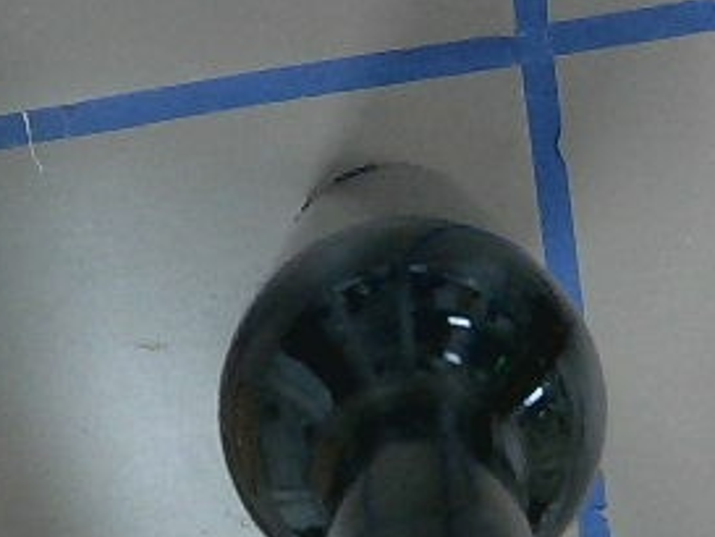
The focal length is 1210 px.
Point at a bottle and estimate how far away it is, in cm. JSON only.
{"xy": [409, 381], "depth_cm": 19.4}
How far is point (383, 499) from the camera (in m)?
0.154
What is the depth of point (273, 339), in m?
0.210
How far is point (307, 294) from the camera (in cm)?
21.1
